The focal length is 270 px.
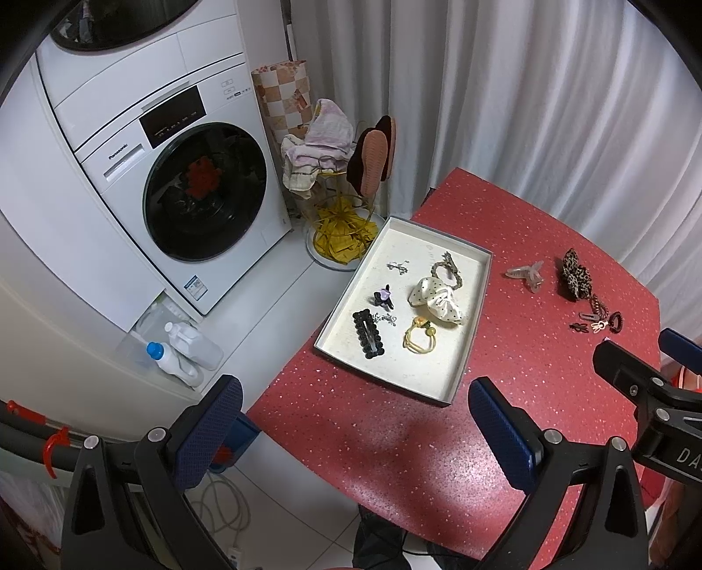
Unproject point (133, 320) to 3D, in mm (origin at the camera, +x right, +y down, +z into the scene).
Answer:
(-791, 73, 733)

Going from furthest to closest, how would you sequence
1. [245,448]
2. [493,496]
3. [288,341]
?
[288,341] → [245,448] → [493,496]

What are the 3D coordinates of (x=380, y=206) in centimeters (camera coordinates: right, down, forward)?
(12.2, -44.0, 121.3)

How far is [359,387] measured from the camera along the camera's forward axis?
376 mm

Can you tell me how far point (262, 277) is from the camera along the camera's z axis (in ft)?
3.826

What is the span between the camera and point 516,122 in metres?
0.594

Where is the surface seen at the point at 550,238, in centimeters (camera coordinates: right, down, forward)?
(46.9, -14.7, 50.9)

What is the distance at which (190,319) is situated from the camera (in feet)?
3.302

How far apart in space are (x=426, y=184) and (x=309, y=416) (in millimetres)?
976

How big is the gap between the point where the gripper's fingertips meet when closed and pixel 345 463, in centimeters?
26.7

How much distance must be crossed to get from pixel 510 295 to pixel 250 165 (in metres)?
0.896

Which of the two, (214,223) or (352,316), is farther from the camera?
(214,223)

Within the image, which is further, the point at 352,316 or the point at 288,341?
the point at 288,341

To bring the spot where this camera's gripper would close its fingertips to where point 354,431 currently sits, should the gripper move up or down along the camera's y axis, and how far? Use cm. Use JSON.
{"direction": "down", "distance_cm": 14.6}

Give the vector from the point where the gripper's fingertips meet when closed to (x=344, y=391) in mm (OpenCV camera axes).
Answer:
(-13, 97, 243)

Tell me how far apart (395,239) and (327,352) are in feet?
0.824

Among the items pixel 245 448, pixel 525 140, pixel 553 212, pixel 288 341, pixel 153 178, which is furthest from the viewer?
pixel 288 341

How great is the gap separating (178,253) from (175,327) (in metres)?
0.259

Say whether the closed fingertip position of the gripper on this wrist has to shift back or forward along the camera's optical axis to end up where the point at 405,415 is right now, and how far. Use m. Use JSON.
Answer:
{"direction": "forward", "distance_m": 0.221}

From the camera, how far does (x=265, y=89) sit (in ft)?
2.346

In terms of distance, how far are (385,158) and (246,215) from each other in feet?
1.842

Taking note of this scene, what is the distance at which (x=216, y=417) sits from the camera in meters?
0.081

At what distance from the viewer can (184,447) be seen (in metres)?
0.060

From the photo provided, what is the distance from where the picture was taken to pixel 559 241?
50.6 cm

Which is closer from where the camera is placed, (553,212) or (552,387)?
(552,387)

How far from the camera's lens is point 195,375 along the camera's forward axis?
886 millimetres
